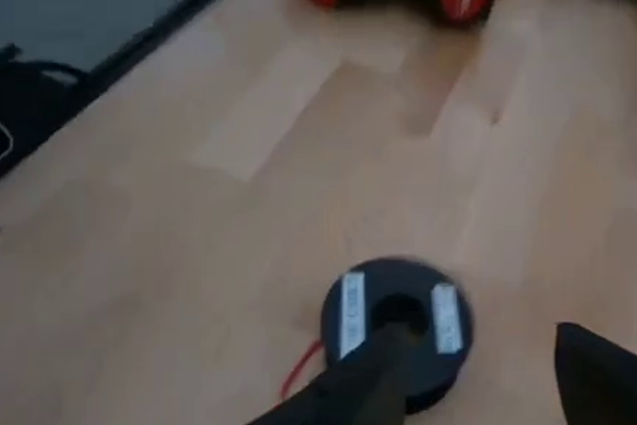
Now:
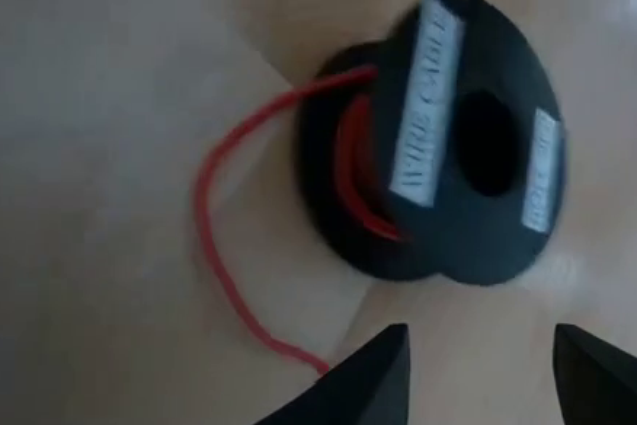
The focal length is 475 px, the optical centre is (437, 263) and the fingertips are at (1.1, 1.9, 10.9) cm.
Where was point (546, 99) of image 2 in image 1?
[438, 279]
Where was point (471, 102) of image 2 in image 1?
[382, 304]
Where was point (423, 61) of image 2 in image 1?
[347, 300]
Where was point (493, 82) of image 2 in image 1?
[394, 288]
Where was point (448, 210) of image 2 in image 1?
[389, 353]
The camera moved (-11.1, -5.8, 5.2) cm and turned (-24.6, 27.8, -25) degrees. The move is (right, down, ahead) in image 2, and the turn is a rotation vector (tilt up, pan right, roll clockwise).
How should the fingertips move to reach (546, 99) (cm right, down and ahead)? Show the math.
In image 1: (438, 279)
Lens distortion: small
Without the rotation = (438, 279) rotated by (24.6, -27.8, 25) degrees = (224, -6)
Parallax in x = 224 - 546 = -322 px
Pixels from centre = 224 - 437 = -213 px
Depth = (focal length · move right - pixels from centre · move ahead) / parallax = (475 · (-11.1) - (-213) · 5.2) / (-322) = (-5272.5 - (-1107.6)) / (-322) = -4164.9 / (-322) = 12.9 cm
Right of the camera = (x - centre x) · depth / focal length = (546 - 437) · 12.9 / 475 = 3.0 cm
Down from the camera = (y - centre y) · depth / focal length = (99 - 263) · 12.9 / 475 = -4.5 cm
Offset = (right, down, depth) - fingertips = (3.0, -4.5, 12.9) - (1.1, 1.9, 10.9) = (1.9, -6.4, 2.0) cm
Would the fingertips close on that exact spot? no
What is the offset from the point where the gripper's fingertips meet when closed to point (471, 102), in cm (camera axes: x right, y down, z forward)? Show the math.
In image 1: (382, 304)
Lens distortion: small
Without the rotation = (382, 304) rotated by (24.6, -27.8, 25) degrees = (137, -17)
Parallax in x = 137 - 471 = -334 px
Pixels from centre = 137 - 437 = -300 px
Depth = (focal length · move right - pixels from centre · move ahead) / parallax = (475 · (-11.1) - (-300) · 5.2) / (-334) = (-5272.5 - (-1560)) / (-334) = -3712.5 / (-334) = 11.1 cm
Right of the camera = (x - centre x) · depth / focal length = (471 - 437) · 11.1 / 475 = 0.8 cm
Down from the camera = (y - centre y) · depth / focal length = (102 - 263) · 11.1 / 475 = -3.8 cm
Offset = (right, down, depth) - fingertips = (0.8, -3.8, 11.1) - (1.1, 1.9, 10.9) = (-0.3, -5.7, 0.2) cm
Would the fingertips close on that exact spot? no
